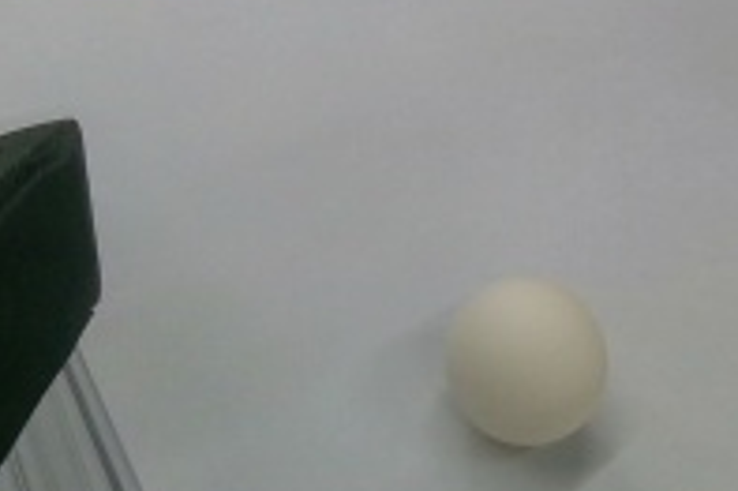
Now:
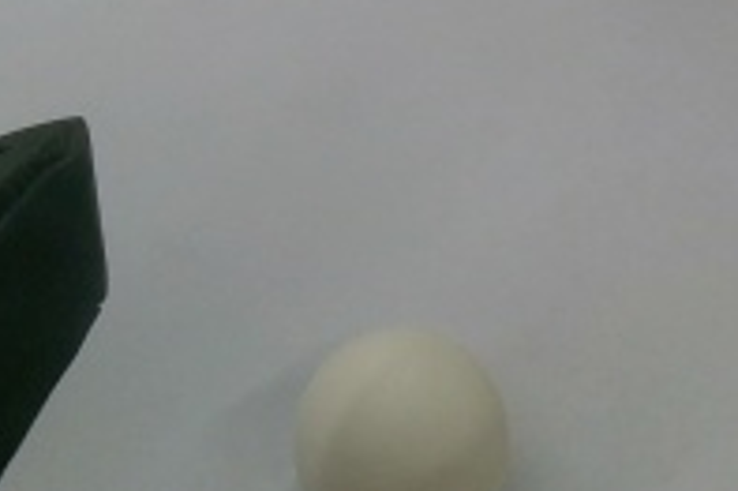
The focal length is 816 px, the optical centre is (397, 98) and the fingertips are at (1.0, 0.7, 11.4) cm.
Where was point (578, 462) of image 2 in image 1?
[654, 403]
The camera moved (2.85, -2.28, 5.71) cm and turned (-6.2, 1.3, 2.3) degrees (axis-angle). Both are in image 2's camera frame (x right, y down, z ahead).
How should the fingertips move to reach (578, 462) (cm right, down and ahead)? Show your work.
Same point in image 1: (654, 403)
Lens distortion: small
With the camera's turn undone = (654, 403) rotated by (6.2, -1.3, -2.3) degrees = (636, 295)
Parallax in y = 295 - 462 = -167 px
Pixels from centre = 295 - 98 = 197 px
Depth = (focal length * move down - pixels from centre * move ahead) / parallax = (816 * (-2.28) - 197 * 5.71) / (-167) = (-1860.48 - 1124.87) / (-167) = -2985.35 / (-167) = 17.9 cm
Right of the camera = (x - centre x) * depth / focal length = (578 - 397) * 17.9 / 816 = 4.0 cm
Down from the camera = (y - centre y) * depth / focal length = (462 - 98) * 17.9 / 816 = 8.0 cm
Offset = (right, down, depth) - fingertips = (4.0, 8.0, 17.9) - (1.0, 0.7, 11.4) = (3.0, 7.3, 6.5) cm
Would closing now pinch that exact spot? no
